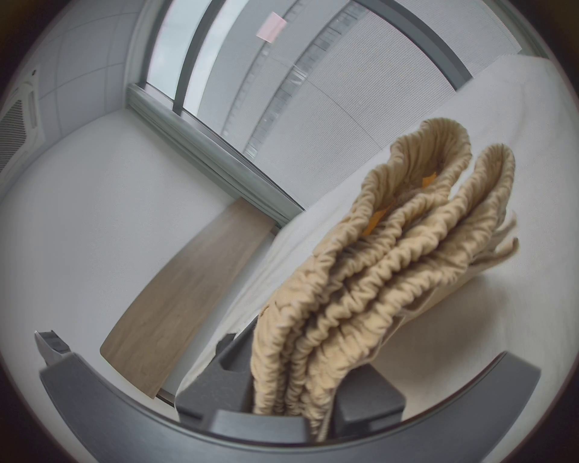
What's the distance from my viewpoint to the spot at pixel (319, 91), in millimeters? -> 677
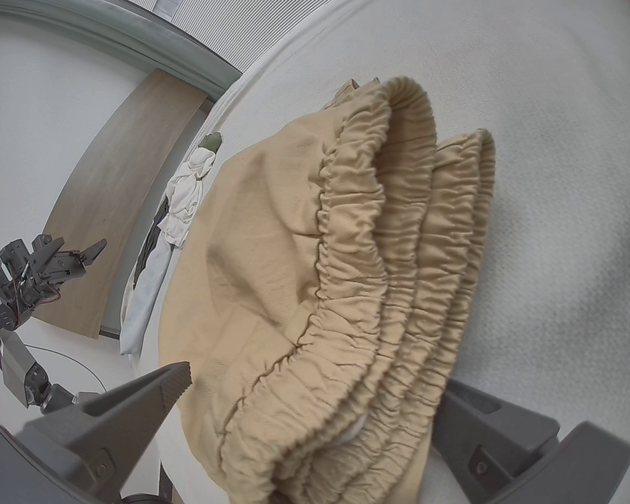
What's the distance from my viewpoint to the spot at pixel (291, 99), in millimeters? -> 246
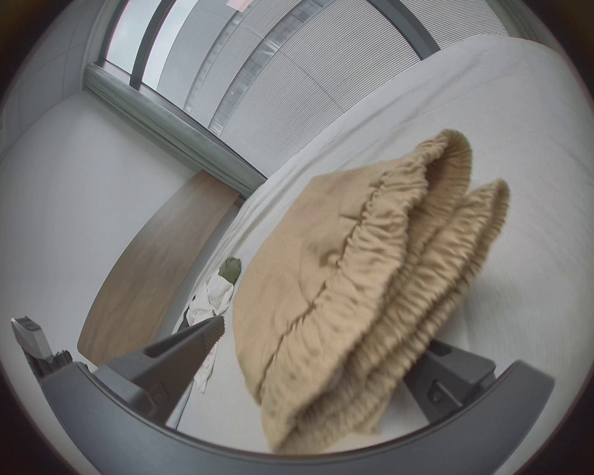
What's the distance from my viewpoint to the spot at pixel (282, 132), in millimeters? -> 917
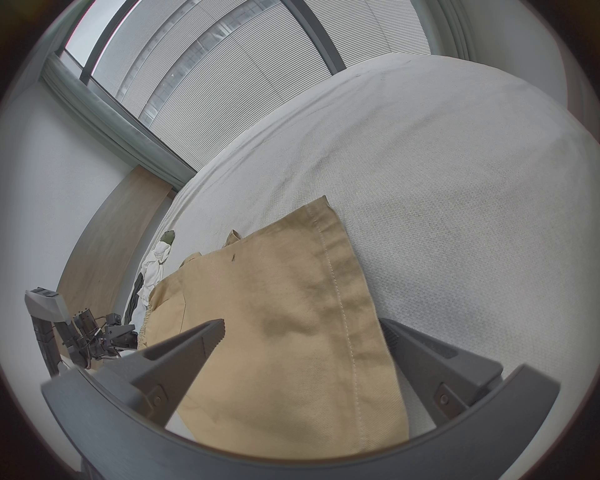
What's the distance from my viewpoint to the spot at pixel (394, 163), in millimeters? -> 145
